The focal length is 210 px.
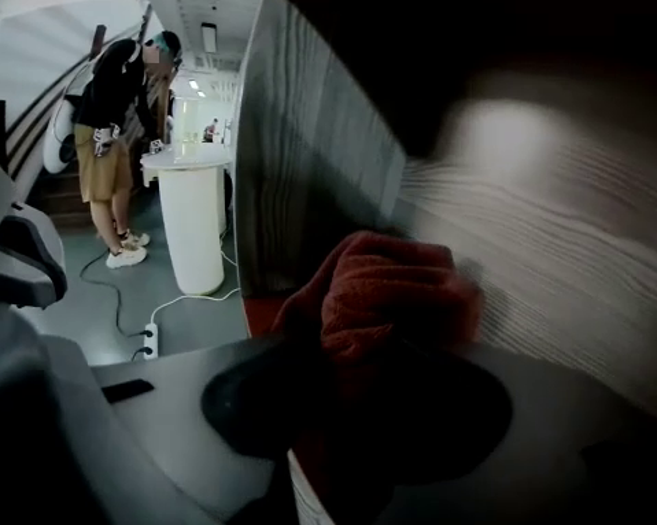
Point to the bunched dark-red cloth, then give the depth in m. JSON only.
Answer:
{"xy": [386, 295], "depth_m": 0.096}

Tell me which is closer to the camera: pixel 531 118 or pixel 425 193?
pixel 531 118

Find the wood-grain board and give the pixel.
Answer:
[571, 240]

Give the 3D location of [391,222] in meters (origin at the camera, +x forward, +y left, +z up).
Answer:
(0.182, -0.058, 0.036)

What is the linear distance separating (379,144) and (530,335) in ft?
0.535

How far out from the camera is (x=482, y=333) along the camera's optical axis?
120 millimetres

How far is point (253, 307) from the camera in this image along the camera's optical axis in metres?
0.149

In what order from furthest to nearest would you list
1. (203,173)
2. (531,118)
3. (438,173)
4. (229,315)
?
(229,315) > (203,173) > (438,173) > (531,118)

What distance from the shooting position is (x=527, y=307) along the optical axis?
0.090 metres

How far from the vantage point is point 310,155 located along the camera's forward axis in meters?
0.118

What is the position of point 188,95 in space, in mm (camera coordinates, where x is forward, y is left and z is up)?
(2765, 2747, 2953)

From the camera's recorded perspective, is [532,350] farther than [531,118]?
Yes

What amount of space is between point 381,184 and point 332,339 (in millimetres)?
122

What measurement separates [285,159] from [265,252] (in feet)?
0.212

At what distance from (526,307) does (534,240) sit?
40 mm

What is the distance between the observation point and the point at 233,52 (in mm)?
2244

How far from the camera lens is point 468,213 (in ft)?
0.379

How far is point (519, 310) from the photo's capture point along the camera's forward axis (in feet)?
0.310

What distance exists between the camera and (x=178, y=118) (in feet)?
9.633
